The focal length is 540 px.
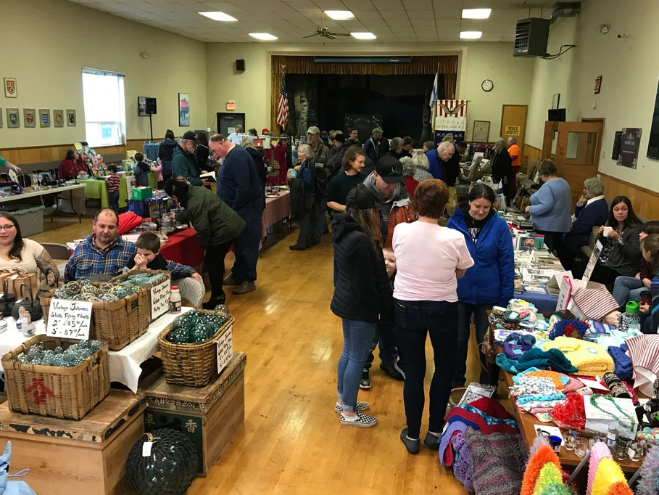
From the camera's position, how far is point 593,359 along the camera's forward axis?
98.0 inches

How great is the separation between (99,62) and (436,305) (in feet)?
35.0

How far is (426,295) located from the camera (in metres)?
2.76

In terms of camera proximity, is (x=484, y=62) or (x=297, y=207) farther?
(x=484, y=62)

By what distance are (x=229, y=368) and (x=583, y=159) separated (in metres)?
6.65

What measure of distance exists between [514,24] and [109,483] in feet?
37.2

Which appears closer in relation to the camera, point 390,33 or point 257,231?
point 257,231

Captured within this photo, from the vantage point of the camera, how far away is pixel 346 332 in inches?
127

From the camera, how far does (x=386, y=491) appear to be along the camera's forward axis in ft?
9.14

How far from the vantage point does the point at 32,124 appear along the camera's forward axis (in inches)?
373

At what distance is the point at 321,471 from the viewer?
9.65 feet

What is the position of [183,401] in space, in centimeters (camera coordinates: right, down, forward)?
(-75, 79, 278)

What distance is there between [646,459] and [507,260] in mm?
1712

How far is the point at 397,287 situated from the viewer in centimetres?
287

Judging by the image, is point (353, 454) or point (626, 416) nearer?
point (626, 416)

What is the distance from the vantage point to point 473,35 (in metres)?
13.0

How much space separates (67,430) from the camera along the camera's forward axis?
7.99ft

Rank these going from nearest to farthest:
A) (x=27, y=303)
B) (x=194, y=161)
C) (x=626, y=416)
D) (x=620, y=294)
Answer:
(x=626, y=416) → (x=27, y=303) → (x=620, y=294) → (x=194, y=161)

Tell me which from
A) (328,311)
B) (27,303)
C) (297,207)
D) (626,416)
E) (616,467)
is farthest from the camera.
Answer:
(297,207)

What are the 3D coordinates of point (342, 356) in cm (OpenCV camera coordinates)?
(8, 67, 331)

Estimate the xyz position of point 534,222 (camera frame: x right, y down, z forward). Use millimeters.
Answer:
(2154, -262, 5692)

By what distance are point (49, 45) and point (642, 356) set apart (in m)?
10.6

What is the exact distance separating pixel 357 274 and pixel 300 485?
1.15m
